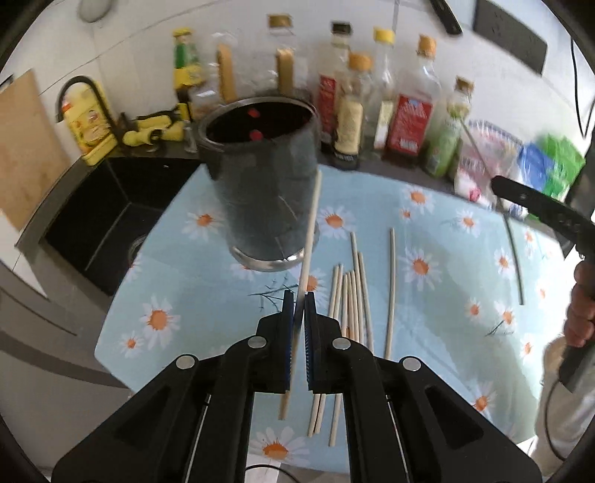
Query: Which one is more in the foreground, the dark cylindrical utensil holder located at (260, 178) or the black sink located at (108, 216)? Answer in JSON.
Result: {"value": "dark cylindrical utensil holder"}
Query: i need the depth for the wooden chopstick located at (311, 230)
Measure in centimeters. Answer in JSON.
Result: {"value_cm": 15.2}
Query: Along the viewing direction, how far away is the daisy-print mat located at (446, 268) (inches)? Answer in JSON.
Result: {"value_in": 10.6}
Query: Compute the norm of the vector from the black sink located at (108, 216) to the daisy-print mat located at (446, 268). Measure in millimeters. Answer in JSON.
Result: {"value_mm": 845}
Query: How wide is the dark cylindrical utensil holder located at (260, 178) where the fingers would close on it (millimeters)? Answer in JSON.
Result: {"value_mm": 89}
